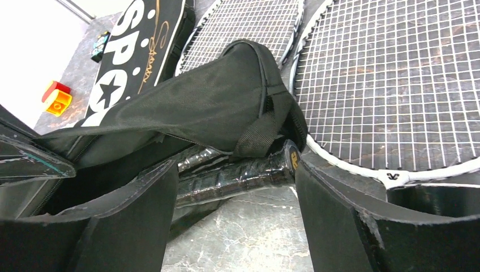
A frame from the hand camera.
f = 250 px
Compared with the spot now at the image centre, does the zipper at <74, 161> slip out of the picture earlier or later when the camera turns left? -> Later.
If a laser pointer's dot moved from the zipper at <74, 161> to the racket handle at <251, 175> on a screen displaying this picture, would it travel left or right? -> Right.
